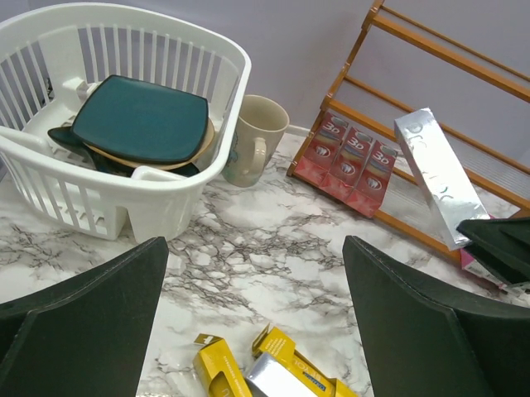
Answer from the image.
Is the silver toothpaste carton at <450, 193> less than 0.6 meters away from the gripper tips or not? yes
